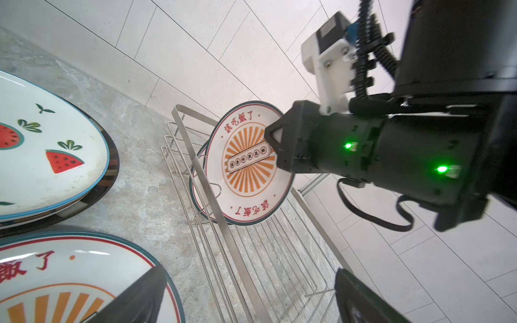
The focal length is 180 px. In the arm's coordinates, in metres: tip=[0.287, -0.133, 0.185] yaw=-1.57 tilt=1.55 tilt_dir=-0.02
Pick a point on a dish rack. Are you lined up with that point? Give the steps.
Dish rack: at (270, 264)
Going straight down, the gripper lands: below the picture
Error right in the picture ≈ 0.211 m
Error up in the picture ≈ 0.204 m
Picture right, in the arm's axes = (cos(yaw), sin(yaw)) = (cos(-1.57), sin(-1.57)) = (0.001, -1.000)
Picture up, in the arm's axes = (-sin(yaw), cos(yaw)) = (1.000, 0.001)
Move = error right × picture right + error up × picture up = 0.211 × (0.001, -1.000) + 0.204 × (1.000, 0.001) = (0.204, -0.211) m
Goal = tip + move = (0.287, -0.133) + (0.204, -0.211) = (0.491, -0.344) m
Distance to move = √(0.204² + (-0.211)²) = 0.293 m
Lined up (within 0.02 m)? 0.293 ≥ 0.02, so no
